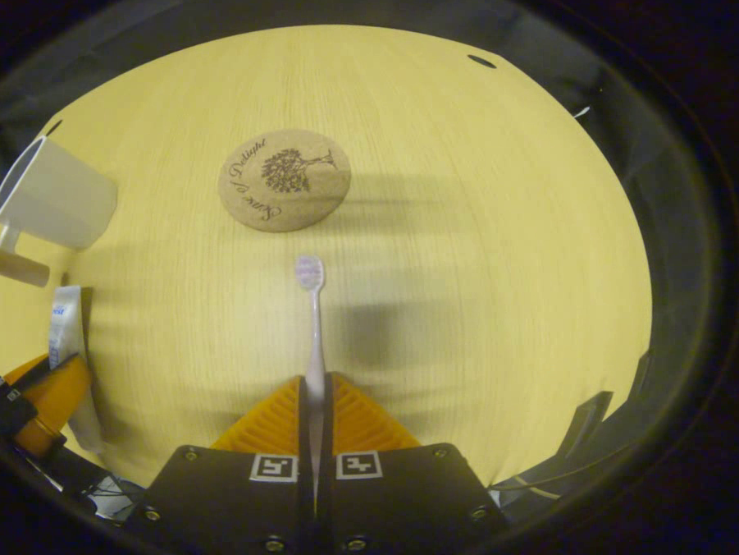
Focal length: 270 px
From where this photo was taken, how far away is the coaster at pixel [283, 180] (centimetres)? 17.4 cm
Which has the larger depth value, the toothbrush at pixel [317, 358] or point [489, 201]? Point [489, 201]
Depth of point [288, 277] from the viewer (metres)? 0.164 m
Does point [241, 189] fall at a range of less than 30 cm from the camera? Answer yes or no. Yes
